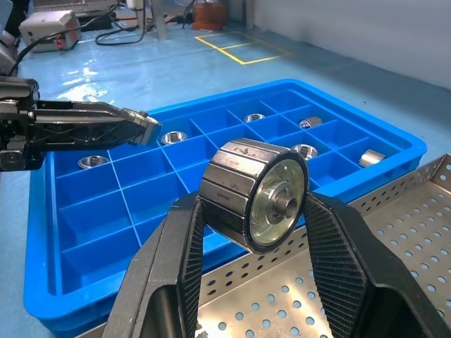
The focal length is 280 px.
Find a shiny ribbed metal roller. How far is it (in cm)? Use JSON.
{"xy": [254, 184], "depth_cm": 8.6}
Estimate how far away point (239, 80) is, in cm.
59.6
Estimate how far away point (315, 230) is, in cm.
8.9
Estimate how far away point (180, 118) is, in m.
0.363
